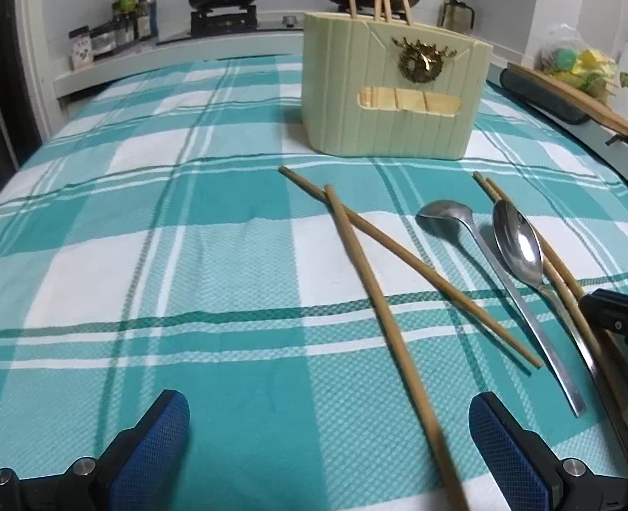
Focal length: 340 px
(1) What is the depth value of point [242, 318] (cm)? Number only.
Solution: 16.2
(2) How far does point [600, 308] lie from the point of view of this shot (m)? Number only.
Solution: 0.151
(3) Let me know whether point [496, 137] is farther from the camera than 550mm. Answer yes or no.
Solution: No
